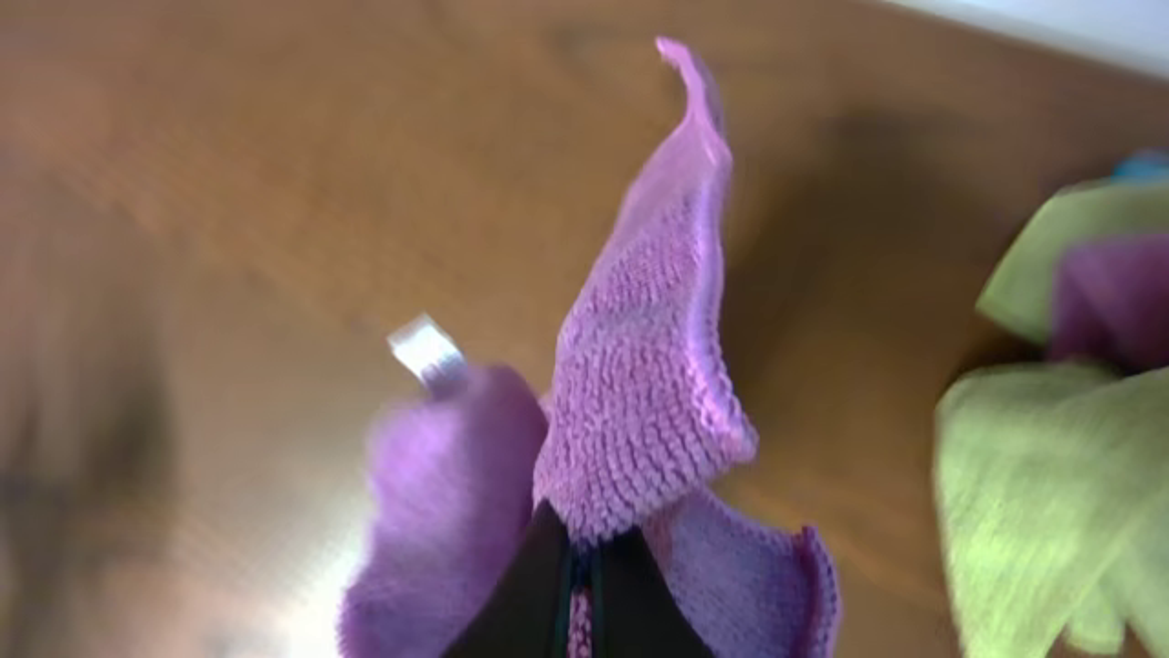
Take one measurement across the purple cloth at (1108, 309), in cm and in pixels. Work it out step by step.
True size ≈ 6.2 cm
Opposite edges: (1108, 240), (1108, 360)
Size in pixels = 360 − 240 = 120 px
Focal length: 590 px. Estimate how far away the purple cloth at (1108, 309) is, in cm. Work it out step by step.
Depth = focal length × true size / size in pixels = 590 × 6.2 / 120 = 30.5 cm
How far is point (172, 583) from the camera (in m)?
0.385
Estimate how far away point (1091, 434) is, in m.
0.232
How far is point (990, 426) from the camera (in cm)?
27.7
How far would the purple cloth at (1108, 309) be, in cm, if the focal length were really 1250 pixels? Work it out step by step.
Depth = focal length × true size / size in pixels = 1250 × 6.2 / 120 = 64.6 cm
